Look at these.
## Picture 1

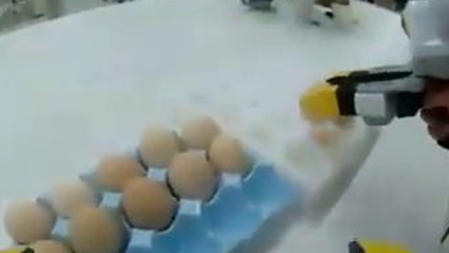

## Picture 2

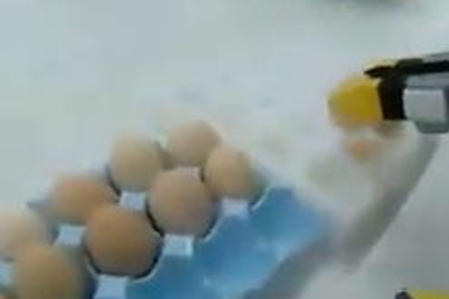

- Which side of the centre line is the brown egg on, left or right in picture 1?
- left
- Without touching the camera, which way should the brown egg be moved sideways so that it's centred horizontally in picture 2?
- right
